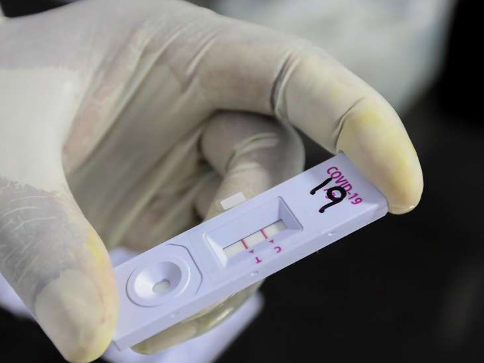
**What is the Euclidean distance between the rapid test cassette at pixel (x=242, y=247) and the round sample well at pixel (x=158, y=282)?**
Roughly 0.9 inches in a straight line.

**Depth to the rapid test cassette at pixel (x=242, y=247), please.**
That's 8.2 inches.

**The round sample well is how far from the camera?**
The depth is 8.2 inches.

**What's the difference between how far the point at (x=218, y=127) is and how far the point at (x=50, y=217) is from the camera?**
1.9 inches more distance.

